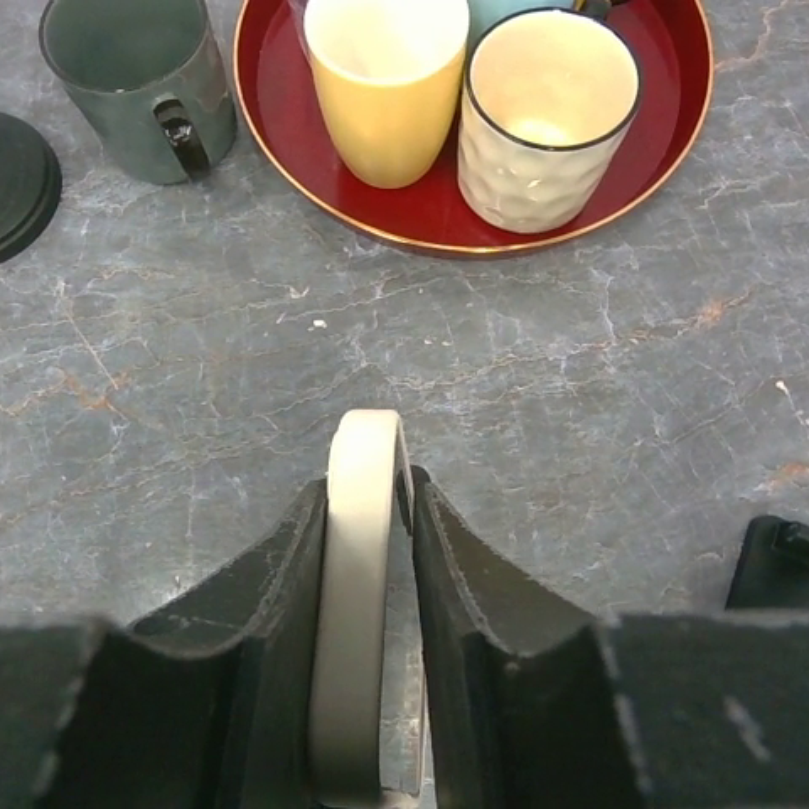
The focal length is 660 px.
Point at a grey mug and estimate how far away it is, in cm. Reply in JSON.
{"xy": [139, 66], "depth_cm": 39.5}
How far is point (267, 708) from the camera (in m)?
0.07
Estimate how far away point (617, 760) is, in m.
0.04
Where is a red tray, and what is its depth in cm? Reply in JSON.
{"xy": [423, 218], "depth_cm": 40.1}
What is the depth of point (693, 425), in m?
0.36
